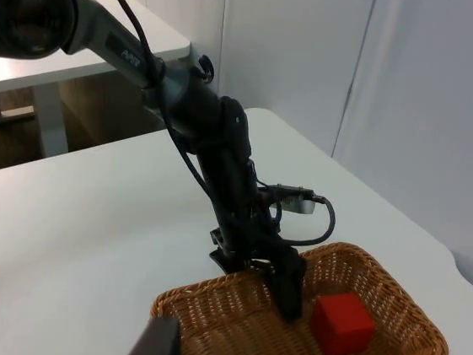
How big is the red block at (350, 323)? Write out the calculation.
True span ≈ 7.4 cm
Endpoints: (311, 329), (372, 320)
Apparent span = √((372 − 311)² + (329 − 320)²) = 62 px
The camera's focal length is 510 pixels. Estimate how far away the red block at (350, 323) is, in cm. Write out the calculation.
Depth = focal length × true span ÷ apparent span = 510 × 7.4 ÷ 62 = 60.9 cm
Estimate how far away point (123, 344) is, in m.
0.616
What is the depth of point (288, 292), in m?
0.614
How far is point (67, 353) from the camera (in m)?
0.600
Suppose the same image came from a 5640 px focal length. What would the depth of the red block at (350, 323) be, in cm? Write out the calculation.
Depth = focal length × true span ÷ apparent span = 5640 × 7.4 ÷ 62 = 673.2 cm
